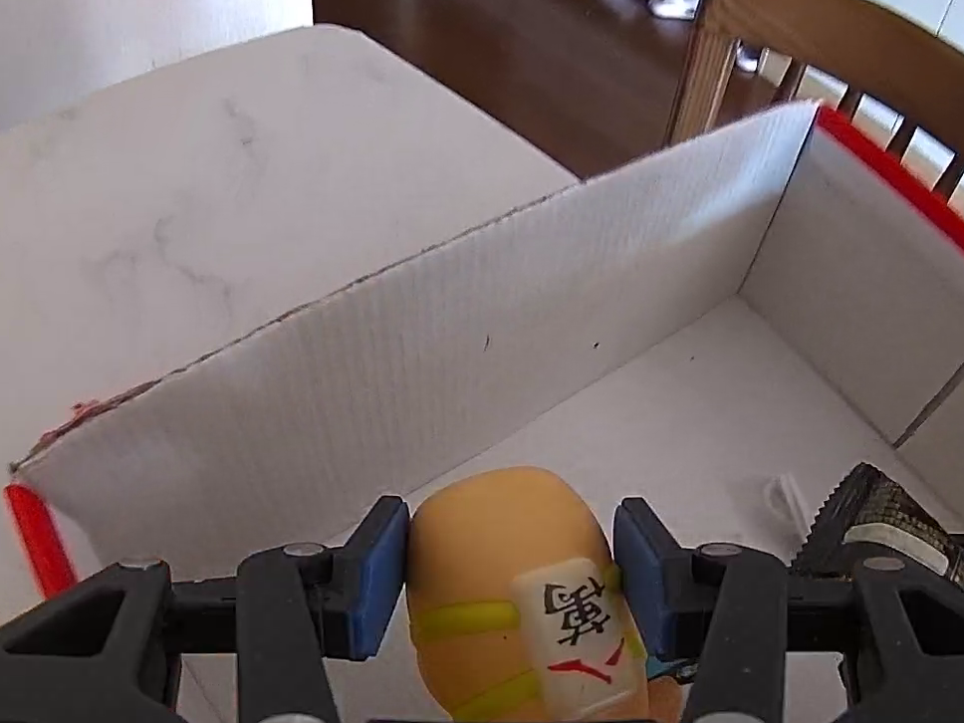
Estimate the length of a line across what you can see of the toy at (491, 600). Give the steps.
Real span ≈ 3.9 cm
Edge pixels: (408, 609), (619, 588)
Span in pixels = √((619 - 408)² + (609 - 588)²) = 212 px
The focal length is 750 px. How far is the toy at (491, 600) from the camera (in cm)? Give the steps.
Distance from the camera = focal length × real span / span in pixels = 750 × 3.9 / 212 = 13.8 cm
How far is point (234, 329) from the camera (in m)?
0.29
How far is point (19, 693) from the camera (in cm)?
5.6
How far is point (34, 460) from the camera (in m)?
0.13
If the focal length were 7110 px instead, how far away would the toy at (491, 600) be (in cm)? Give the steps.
Distance from the camera = focal length × real span / span in pixels = 7110 × 3.9 / 212 = 130.8 cm
